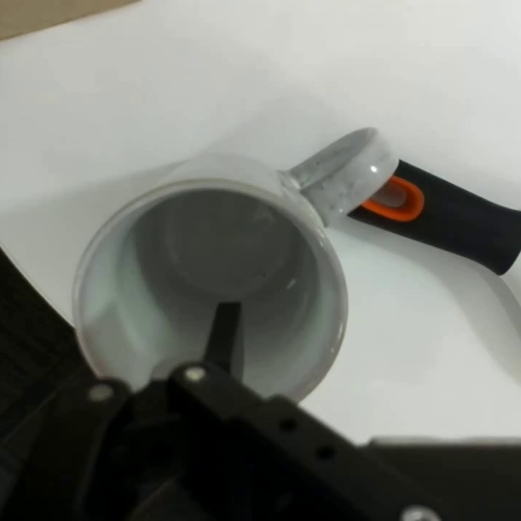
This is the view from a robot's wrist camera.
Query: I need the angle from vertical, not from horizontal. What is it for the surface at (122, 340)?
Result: 5 deg
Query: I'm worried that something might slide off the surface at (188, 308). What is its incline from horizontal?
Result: 88 deg
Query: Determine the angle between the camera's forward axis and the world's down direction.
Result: 17 deg
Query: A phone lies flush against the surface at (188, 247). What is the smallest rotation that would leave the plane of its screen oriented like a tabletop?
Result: 5 deg
